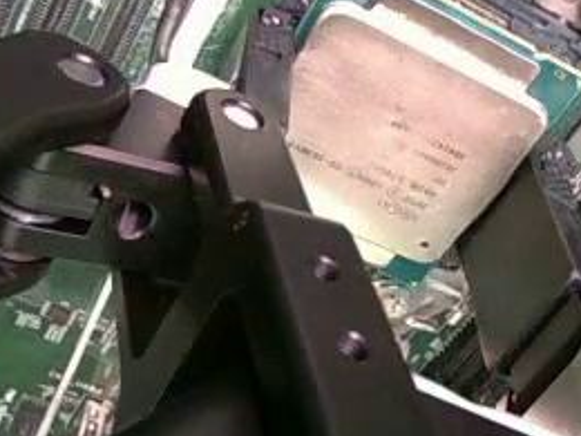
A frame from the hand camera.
### Please determine how far apart the cpu at x=436, y=115 and the surface at x=492, y=1 are. In centimetres, please.
That's roughly 2.0 cm.

### What's the depth of the cpu at x=436, y=115 in this frame (centimetres)?
It's 14.4 cm away.

### Camera distance of the surface at x=184, y=244 (centimetres)?
The depth is 11.1 cm.

### Please report the distance between the lens and the surface at x=492, y=1. In centimetres, please.
That's 14.0 cm.

### Estimate the distance that separates the surface at x=164, y=153 and the surface at x=115, y=137. In centimetres, please.
Estimated: 0.6 cm.

### the depth at the surface at x=208, y=21 (centimetres)?
14.7 cm or so.

